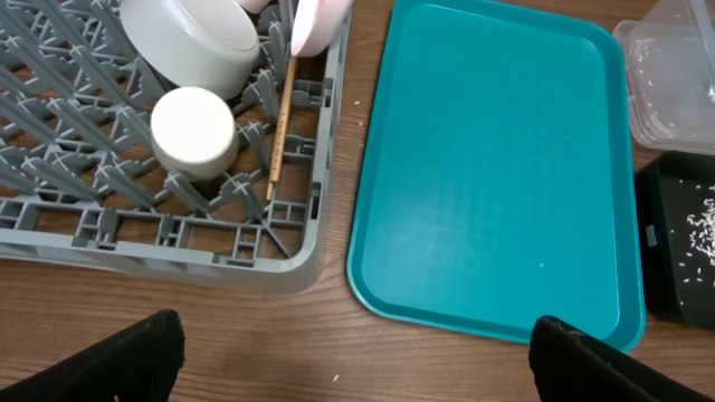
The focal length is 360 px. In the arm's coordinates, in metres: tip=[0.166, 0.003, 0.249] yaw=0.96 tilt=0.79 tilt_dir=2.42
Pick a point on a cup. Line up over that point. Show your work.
Cup: pixel (192, 35)
Going straight down, the gripper lands at: (325, 326)
Gap right in the image ~ -0.115 m
Gap up in the image ~ 0.213 m
Image right, in the arm's axes = (cos(yaw), sin(yaw)) = (cos(0.96), sin(0.96)) = (0.574, 0.819)
Image up, in the arm's axes = (-sin(yaw), cos(yaw)) = (-0.819, 0.574)
Move = gap right * image right + gap up * image up = -0.115 * (0.574, 0.819) + 0.213 * (-0.819, 0.574) = (-0.240, 0.028) m
New position = tip + move = (0.166, 0.003) + (-0.240, 0.028) = (-0.074, 0.031) m
Length of the move = sqrt((-0.240)**2 + 0.028**2) = 0.242 m
Lined up before the move (within 0.02 m)? 0.242 >= 0.02, so no
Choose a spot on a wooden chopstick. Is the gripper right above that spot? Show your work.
Wooden chopstick: pixel (282, 130)
Going straight down, the gripper lands at: (325, 326)
Gap right in the image ~ -0.050 m
Gap up in the image ~ 0.180 m
Image right, in the arm's axes = (cos(yaw), sin(yaw)) = (cos(0.96), sin(0.96)) = (0.574, 0.819)
Image up, in the arm's axes = (-sin(yaw), cos(yaw)) = (-0.819, 0.574)
Move = gap right * image right + gap up * image up = -0.050 * (0.574, 0.819) + 0.180 * (-0.819, 0.574) = (-0.176, 0.062) m
New position = tip + move = (0.166, 0.003) + (-0.176, 0.062) = (-0.010, 0.065) m
Length of the move = sqrt((-0.176)**2 + 0.062**2) = 0.187 m
Lined up (within 0.02 m)? 0.187 >= 0.02, so no
